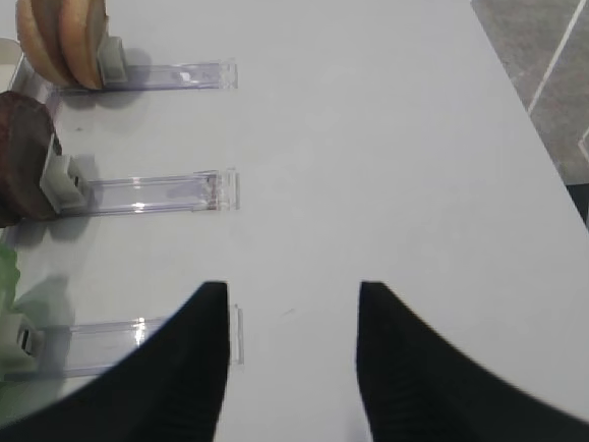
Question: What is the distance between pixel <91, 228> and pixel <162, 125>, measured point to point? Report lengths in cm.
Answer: approx. 12.0 centimeters

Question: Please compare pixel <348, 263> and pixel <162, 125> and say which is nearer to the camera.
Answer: pixel <348, 263>

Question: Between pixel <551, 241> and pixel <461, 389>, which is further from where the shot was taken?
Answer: pixel <551, 241>

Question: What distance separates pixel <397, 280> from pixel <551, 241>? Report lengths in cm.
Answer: approx. 12.8 centimeters

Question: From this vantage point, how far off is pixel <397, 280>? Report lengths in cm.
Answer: approx. 36.2 centimeters

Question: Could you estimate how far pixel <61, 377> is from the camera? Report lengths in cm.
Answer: approx. 31.5 centimeters

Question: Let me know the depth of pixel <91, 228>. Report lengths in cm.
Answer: approx. 38.3 centimeters

